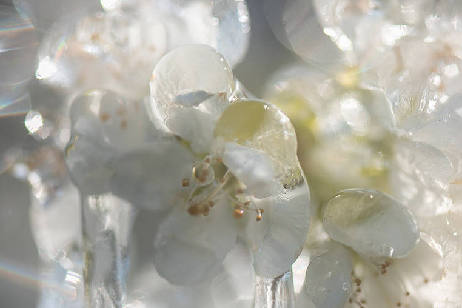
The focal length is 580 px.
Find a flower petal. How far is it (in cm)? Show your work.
Location: (280, 230)
Endpoints: (262, 276), (303, 180)
Apparent span = sqrt((303 - 262)^2 + (276 - 180)^2) = 104 px
Physical span: about 1.1 cm
Depth = focal length * physical span / apparent span = 580 * 1.1 / 104 = 6.1 cm
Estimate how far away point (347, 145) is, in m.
0.071
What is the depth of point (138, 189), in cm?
6.9
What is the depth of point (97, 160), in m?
0.070
